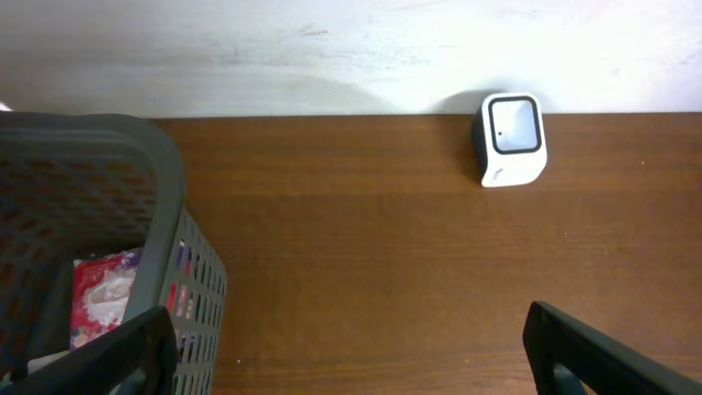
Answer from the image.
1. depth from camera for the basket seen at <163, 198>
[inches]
Looks like 9.5 inches.
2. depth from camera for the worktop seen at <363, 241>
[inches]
Looks like 20.7 inches.
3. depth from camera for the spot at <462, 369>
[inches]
Looks like 18.0 inches.
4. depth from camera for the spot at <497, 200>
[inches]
Looks like 21.8 inches.
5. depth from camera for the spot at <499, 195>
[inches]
Looks like 21.9 inches.
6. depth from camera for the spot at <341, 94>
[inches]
Looks like 22.5 inches.
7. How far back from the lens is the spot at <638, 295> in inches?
Looks like 19.5 inches.
